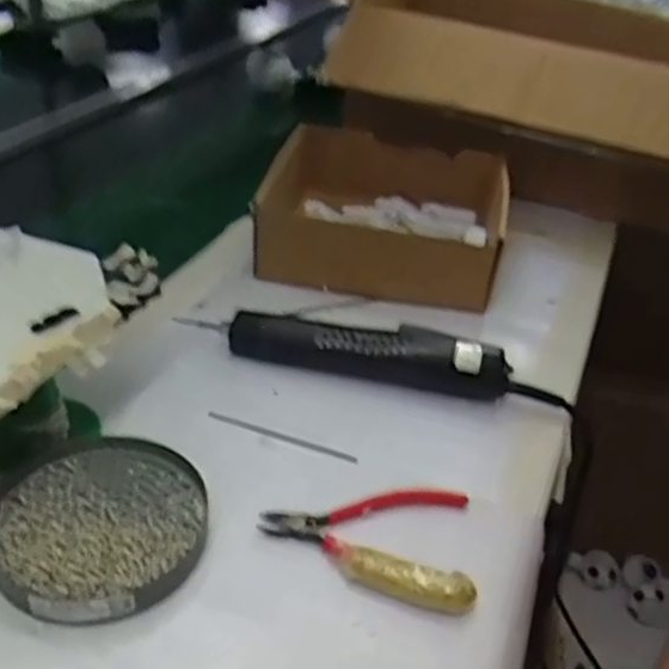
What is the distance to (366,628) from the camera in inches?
15.39

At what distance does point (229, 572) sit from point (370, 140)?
0.482 metres

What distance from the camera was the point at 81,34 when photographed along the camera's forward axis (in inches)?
43.40

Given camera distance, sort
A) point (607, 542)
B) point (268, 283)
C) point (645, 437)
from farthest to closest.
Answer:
1. point (607, 542)
2. point (645, 437)
3. point (268, 283)

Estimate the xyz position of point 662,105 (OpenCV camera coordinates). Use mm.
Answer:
(380, -265, 891)

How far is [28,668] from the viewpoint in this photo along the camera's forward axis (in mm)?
352

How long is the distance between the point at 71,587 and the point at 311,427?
18.4 centimetres

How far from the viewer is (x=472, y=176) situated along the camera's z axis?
812 mm

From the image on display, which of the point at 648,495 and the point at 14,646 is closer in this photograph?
the point at 14,646

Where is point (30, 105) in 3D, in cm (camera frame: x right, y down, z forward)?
(-53.2, -40.0, 136.2)

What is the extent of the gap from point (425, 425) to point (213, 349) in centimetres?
16.2

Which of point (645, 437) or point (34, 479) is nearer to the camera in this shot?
point (34, 479)

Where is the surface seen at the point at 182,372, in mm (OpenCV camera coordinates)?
(-105, 26, 530)

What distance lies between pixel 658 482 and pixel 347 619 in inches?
46.60

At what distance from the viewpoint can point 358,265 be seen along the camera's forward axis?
0.626 m

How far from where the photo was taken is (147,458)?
451 millimetres

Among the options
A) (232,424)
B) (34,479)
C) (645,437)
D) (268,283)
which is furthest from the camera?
(645,437)

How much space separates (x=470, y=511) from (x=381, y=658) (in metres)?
0.112

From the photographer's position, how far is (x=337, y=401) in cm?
53.4

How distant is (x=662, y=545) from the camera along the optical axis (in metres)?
1.522

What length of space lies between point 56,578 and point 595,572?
1.138 metres

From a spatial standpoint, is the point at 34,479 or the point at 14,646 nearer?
the point at 14,646

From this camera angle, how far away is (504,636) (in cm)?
37.8
